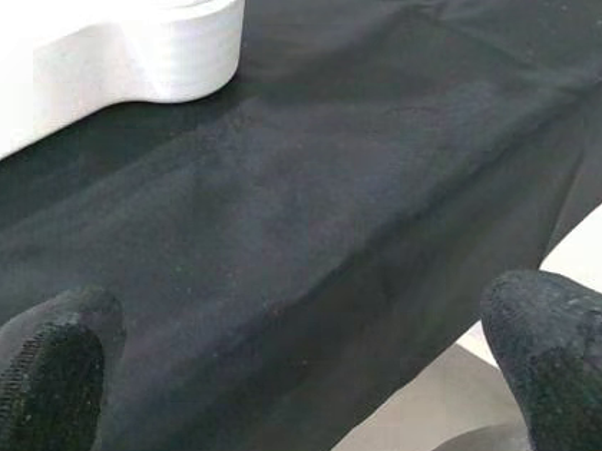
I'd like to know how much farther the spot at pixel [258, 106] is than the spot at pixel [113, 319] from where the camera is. approx. 18.2 cm
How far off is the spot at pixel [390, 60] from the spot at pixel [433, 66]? approx. 2.3 cm
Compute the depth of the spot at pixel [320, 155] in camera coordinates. approx. 26.3 cm
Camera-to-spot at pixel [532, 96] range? approx. 31.1 cm
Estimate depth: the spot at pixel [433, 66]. approx. 31.6 cm
